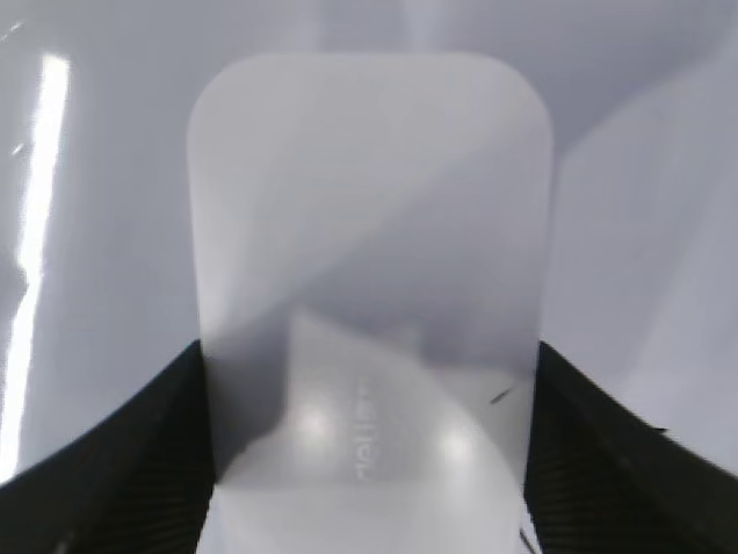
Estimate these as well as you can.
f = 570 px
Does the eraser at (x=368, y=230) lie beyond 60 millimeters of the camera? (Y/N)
Y
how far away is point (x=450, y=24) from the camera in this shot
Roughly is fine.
The depth is 166 millimeters.
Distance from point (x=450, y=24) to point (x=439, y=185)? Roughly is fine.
Looks like 95 millimeters.
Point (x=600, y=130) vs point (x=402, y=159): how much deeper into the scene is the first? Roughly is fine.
82 millimeters, approximately.
